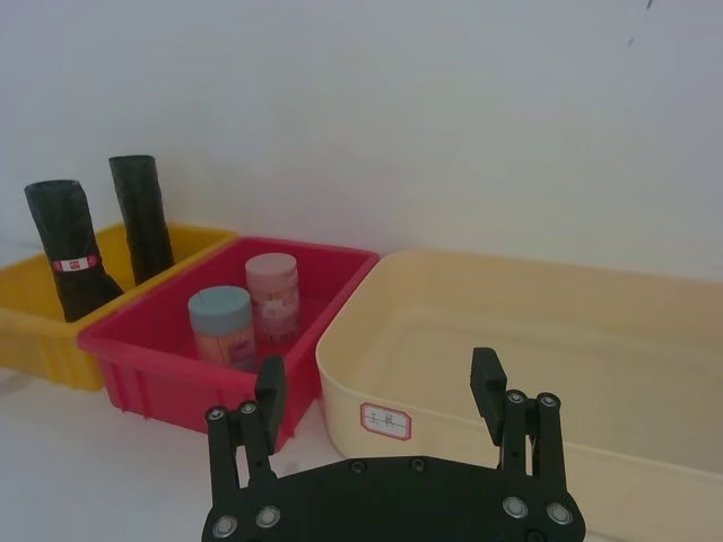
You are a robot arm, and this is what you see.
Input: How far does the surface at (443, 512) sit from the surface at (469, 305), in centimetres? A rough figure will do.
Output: 39
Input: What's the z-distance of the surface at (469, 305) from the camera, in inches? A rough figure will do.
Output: 19
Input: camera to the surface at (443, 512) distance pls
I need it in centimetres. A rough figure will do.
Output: 10
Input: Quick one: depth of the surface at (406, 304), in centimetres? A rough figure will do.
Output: 49
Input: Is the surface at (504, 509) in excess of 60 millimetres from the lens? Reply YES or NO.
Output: YES
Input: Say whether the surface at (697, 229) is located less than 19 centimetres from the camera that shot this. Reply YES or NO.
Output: NO
